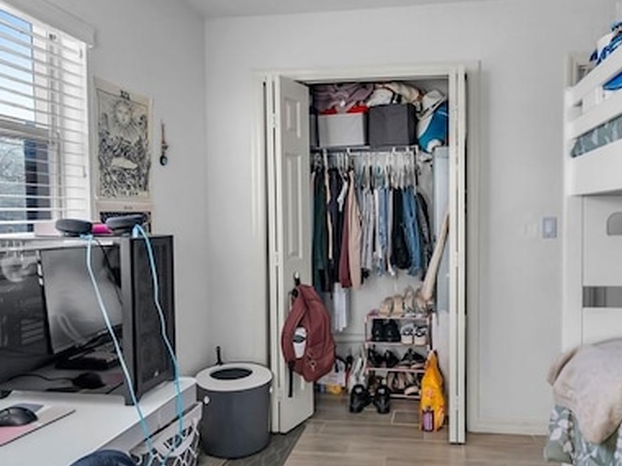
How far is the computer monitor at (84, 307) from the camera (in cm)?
152.9
